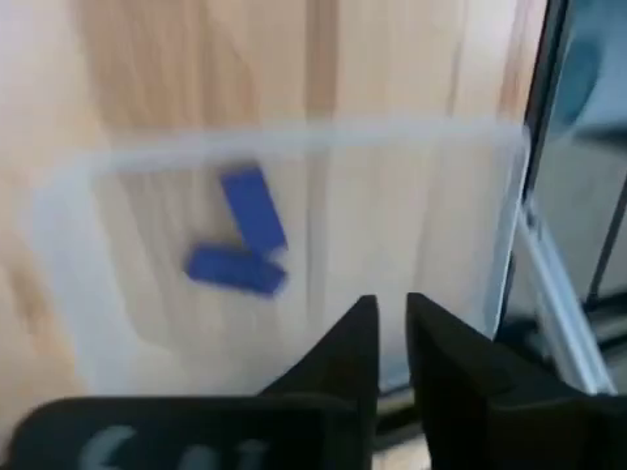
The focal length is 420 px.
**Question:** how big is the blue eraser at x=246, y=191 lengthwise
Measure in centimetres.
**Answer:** 4.5

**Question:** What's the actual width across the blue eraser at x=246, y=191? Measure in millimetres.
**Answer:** 19

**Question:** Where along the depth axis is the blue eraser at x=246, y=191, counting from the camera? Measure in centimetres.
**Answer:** 19.1

